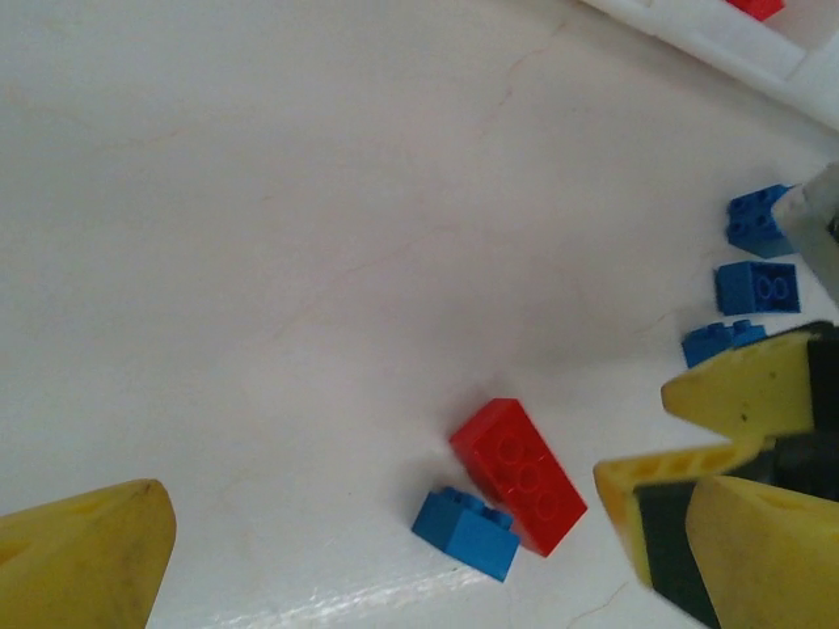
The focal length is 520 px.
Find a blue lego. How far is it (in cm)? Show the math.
Pixel: (469, 531)
Endpoints: (422, 506), (514, 552)
Apparent size = sqrt((514 - 422)**2 + (552 - 506)**2) = 103 px
Actual size ~ 4.2 cm
Distance = focal length * actual size / apparent size = 520 * 4.2 / 103 = 21.2 cm
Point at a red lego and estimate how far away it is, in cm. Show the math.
Pixel: (505, 455)
Endpoints: (478, 413), (560, 540)
Apparent size = sqrt((560 - 478)**2 + (540 - 413)**2) = 151 px
Actual size ~ 6.7 cm
Distance = focal length * actual size / apparent size = 520 * 6.7 / 151 = 23.1 cm
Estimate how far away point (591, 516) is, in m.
0.263
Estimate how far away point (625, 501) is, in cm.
15.6
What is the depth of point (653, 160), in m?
0.313
